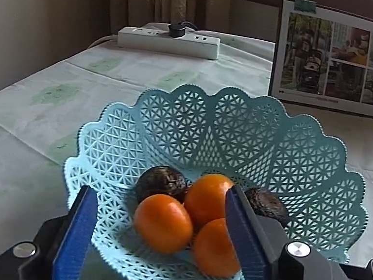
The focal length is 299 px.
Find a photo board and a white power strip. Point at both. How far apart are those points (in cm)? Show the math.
Photo board: pixel (353, 64), depth ~ 35.7 cm
White power strip: pixel (169, 40), depth ~ 51.5 cm
Gap in the image plane ~ 26.8 cm
Depth gap = 51.5 - 35.7 = 15.8 cm
Distance = sqrt(gap in the image plane**2 + depth gap**2) = sqrt(26.8**2 + 15.8**2) = 31.1 cm
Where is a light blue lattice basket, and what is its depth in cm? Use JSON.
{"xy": [258, 119], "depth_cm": 27.6}
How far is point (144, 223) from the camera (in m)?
0.181
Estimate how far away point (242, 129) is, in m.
0.281
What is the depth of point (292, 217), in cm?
21.1
